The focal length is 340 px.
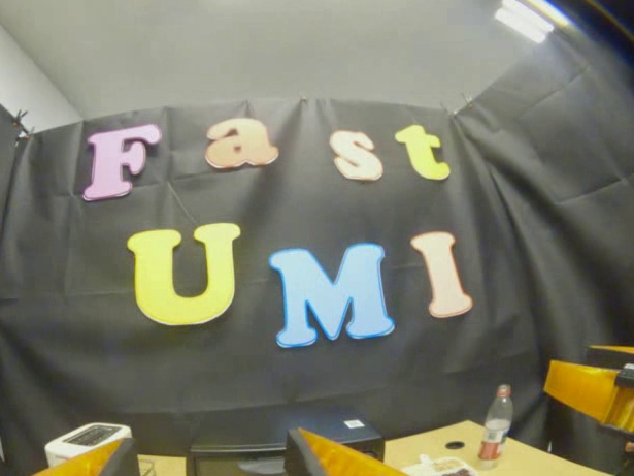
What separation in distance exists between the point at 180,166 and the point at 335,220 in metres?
0.580

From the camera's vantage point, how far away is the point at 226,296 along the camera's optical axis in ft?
3.062

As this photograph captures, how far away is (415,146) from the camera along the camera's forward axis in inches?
53.47

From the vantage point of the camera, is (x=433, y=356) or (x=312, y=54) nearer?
(x=433, y=356)

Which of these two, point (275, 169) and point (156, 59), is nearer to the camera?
point (275, 169)

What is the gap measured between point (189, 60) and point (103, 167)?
1662 mm

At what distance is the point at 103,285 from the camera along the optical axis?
33.34 inches

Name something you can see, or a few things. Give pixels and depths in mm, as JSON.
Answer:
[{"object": "white toaster", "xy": [86, 440], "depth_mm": 438}, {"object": "dish", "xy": [442, 471], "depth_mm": 552}, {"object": "black electric oven", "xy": [252, 474], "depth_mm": 433}]

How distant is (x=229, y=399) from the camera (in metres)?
0.819

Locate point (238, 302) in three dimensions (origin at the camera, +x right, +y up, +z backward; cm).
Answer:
(-23.0, -21.6, -94.4)

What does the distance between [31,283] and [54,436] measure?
23.09 inches

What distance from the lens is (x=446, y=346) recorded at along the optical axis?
100.5 cm

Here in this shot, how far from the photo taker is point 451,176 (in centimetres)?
134.5

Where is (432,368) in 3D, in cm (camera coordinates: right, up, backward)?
(41.2, -44.3, -96.5)

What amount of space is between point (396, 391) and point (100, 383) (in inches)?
35.94

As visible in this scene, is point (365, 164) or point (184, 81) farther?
point (184, 81)

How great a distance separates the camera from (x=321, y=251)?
1078mm

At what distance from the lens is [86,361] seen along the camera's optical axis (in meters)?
0.717
